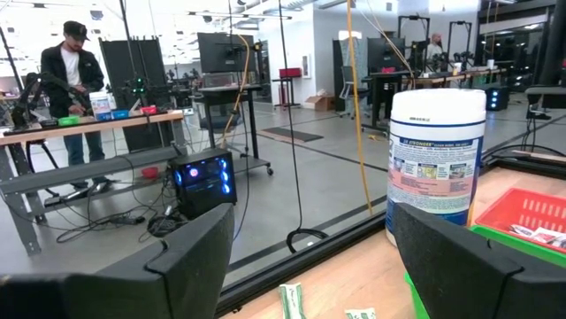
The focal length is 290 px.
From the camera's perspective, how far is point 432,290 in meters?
0.081

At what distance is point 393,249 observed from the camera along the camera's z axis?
39.1 cm

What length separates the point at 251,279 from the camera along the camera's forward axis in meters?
0.326

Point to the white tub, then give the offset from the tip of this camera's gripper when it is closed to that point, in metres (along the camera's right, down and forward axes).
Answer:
(439, 164), offset (0.165, -0.017, 0.216)

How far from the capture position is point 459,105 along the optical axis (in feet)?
0.997

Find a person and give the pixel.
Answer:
(76, 80)

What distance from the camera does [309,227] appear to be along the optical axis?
1.773 metres

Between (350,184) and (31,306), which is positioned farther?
(350,184)

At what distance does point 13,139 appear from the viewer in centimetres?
126.5

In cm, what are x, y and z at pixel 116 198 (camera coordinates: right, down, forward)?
(-142.8, 30.6, 239.9)

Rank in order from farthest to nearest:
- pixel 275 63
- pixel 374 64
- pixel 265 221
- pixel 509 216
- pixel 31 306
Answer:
pixel 275 63
pixel 374 64
pixel 265 221
pixel 509 216
pixel 31 306

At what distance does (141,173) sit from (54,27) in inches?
95.52

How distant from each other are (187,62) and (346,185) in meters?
3.082

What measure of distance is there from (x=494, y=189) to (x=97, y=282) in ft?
2.154

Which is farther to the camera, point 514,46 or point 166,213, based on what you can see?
point 514,46

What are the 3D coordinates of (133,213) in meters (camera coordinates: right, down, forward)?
(-1.163, 0.387, 2.185)

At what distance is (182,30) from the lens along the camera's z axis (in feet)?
13.225

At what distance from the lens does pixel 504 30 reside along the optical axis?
4.130 metres

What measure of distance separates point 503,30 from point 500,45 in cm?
20.7
